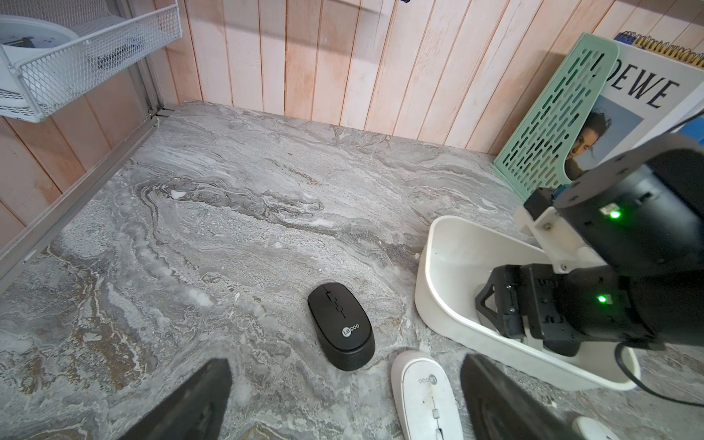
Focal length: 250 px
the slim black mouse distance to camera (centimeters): 26.0
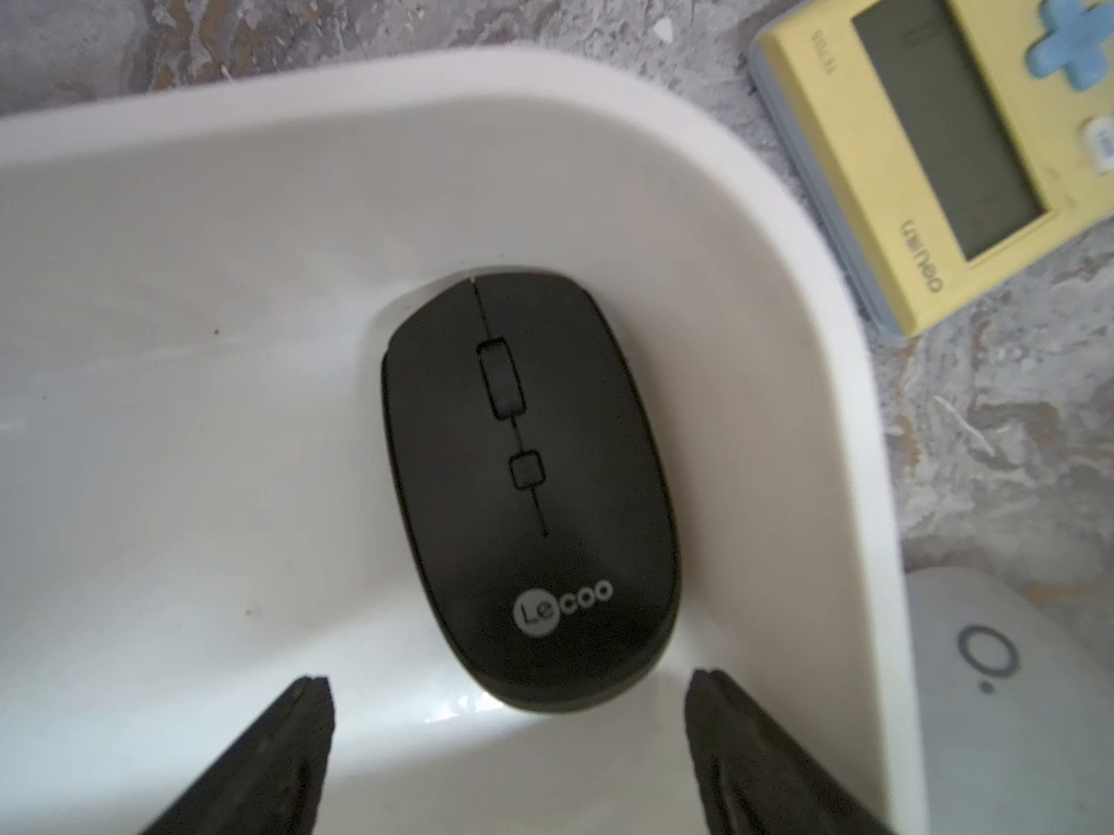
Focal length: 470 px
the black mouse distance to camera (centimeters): 9.7
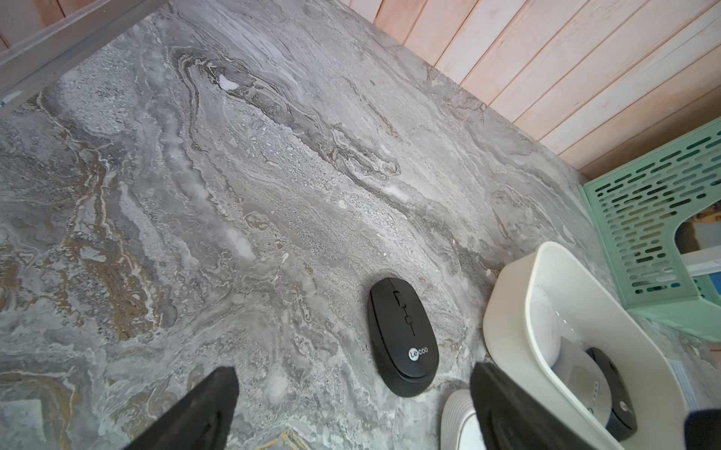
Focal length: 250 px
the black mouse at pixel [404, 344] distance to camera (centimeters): 21.0
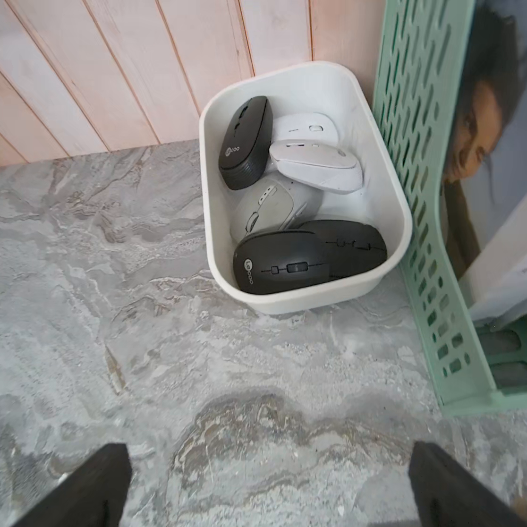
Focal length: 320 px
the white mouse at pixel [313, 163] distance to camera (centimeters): 30.1
